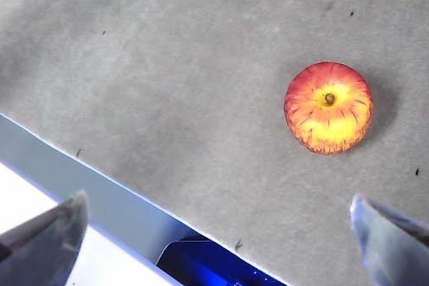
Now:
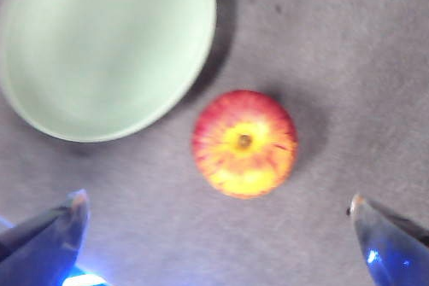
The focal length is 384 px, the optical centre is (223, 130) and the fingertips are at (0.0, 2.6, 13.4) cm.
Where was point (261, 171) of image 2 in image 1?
[345, 119]
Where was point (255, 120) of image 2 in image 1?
[338, 82]
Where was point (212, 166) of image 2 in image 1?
[303, 116]
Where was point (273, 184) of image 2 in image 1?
[354, 134]
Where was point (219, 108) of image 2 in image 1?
[309, 74]
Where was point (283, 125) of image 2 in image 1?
[362, 85]
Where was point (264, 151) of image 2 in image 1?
[347, 105]
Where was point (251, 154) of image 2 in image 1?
[336, 107]
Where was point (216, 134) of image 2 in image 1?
[307, 92]
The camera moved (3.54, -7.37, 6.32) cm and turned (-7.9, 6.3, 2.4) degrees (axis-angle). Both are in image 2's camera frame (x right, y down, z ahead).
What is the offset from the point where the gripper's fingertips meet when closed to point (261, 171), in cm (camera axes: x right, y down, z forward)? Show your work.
Match in image 1: (345, 119)
Lens distortion: small
Without the rotation = (345, 119) rotated by (7.9, -6.3, -2.4) degrees = (300, 62)
Parallax in y = 62 − 171 = -109 px
Pixels from centre = 62 − 130 = -68 px
Depth = (focal length × move down − pixels from centre × move ahead) ÷ parallax = (384 × (-7.37) − (-68) × 6.32) ÷ (-109) = (-2830.08 − (-429.76)) ÷ (-109) = -2400.32 ÷ (-109) = 22.0 cm
Right of the camera = (x − centre x) × depth ÷ focal length = (261 − 223) × 22.0 ÷ 384 = 2.2 cm
Down from the camera = (y − centre y) × depth ÷ focal length = (171 − 130) × 22.0 ÷ 384 = 2.3 cm
From the fingertips = (right, down, depth) − fingertips = (2.2, 2.3, 22.0) − (0.0, 2.6, 13.4) = (2.2, -0.3, 8.6) cm
Between the fingers? no
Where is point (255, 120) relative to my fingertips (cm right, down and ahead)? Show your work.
Match in image 1: (338, 82)
Lens distortion: small
Without the rotation = (338, 82) rotated by (7.9, -6.3, -2.4) degrees = (293, 25)
Parallax in y = 25 − 120 = -95 px
Pixels from centre = 25 − 130 = -105 px
Depth = (focal length × move down − pixels from centre × move ahead) ÷ parallax = (384 × (-7.37) − (-105) × 6.32) ÷ (-95) = (-2830.08 − (-663.6)) ÷ (-95) = -2166.48 ÷ (-95) = 22.8 cm
Right of the camera = (x − centre x) × depth ÷ focal length = (255 − 223) × 22.8 ÷ 384 = 1.9 cm
Down from the camera = (y − centre y) × depth ÷ focal length = (120 − 130) × 22.8 ÷ 384 = -0.6 cm
From the fingertips = (right, down, depth) − fingertips = (1.9, -0.6, 22.8) − (0.0, 2.6, 13.4) = (1.9, -3.2, 9.4) cm
Between the fingers? no
